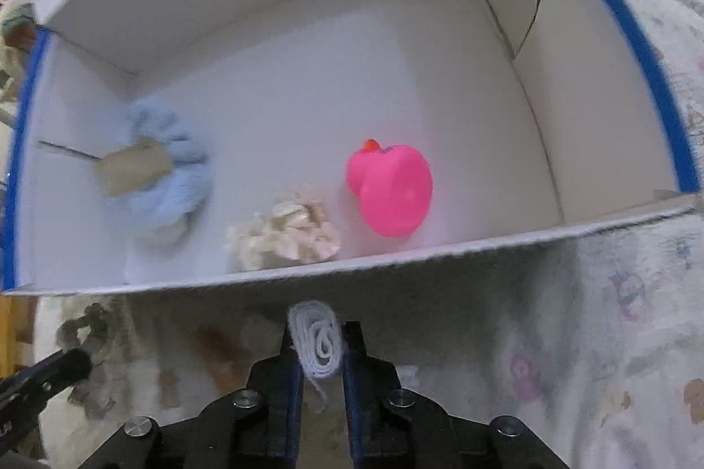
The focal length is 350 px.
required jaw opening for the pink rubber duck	4.6 cm.
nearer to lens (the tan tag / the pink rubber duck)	The pink rubber duck.
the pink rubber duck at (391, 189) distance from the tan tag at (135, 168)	15.4 cm.
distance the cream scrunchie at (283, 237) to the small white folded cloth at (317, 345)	8.8 cm.
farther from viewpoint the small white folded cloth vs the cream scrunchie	The cream scrunchie.
